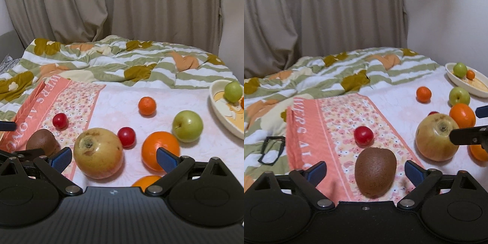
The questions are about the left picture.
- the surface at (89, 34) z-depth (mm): 1141
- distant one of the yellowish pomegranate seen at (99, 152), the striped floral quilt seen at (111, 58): striped floral quilt
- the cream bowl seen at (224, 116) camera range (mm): 217
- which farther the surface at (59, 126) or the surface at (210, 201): surface at (59, 126)
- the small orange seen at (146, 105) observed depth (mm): 262
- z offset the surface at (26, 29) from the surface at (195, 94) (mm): 688
